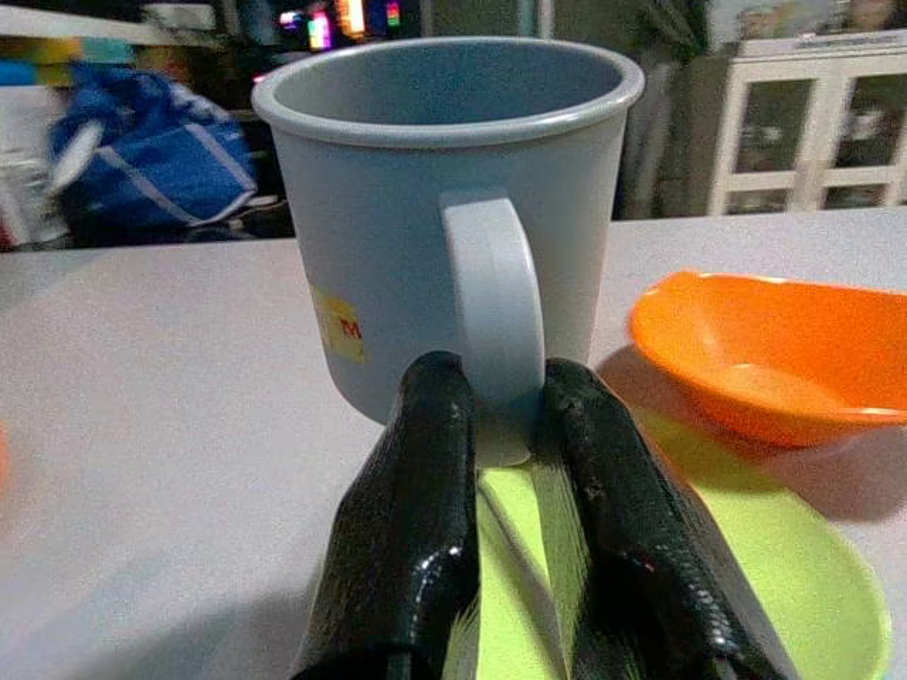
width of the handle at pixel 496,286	1.3 cm
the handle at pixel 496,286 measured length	4.7 cm
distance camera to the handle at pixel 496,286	8.6 cm
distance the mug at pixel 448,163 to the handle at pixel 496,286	2.6 cm
